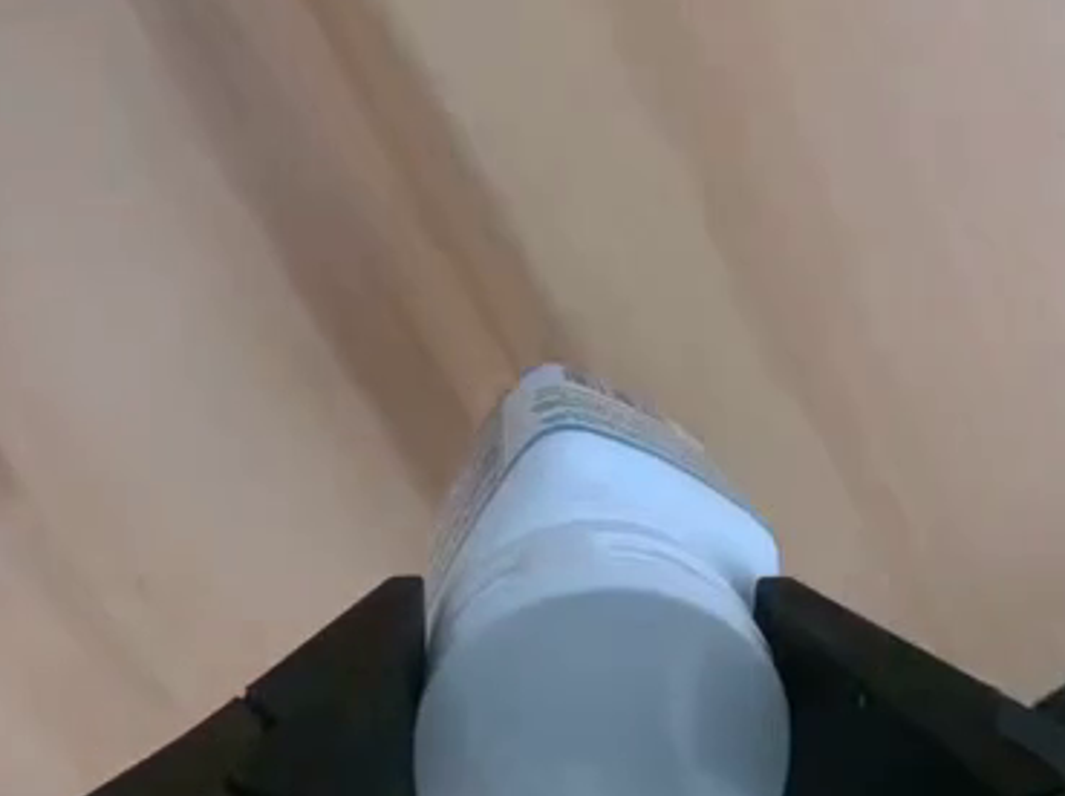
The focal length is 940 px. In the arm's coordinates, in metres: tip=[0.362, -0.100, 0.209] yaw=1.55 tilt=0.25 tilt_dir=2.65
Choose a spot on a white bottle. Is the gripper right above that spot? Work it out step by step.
White bottle: at (607, 708)
Where the gripper would land: (601, 611)
Offset right in the image: about -0.003 m
Offset up in the image: about -0.003 m
Image right, in the arm's axes = (cos(yaw), sin(yaw)) = (cos(1.55), sin(1.55)) = (0.021, 1.000)
Image up, in the arm's axes = (-sin(yaw), cos(yaw)) = (-1.000, 0.021)
Move = offset right * image right + offset up * image up = -0.003 * (0.021, 1.000) + (-0.003) * (-1.000, 0.021) = (0.003, -0.003) m
New position = tip + move = (0.362, -0.100) + (0.003, -0.003) = (0.365, -0.103) m
Length of the move = sqrt(0.003^2 + (-0.003)^2) = 0.004 m
Lined up (within 0.02 m)? 0.004 < 0.02, so yes
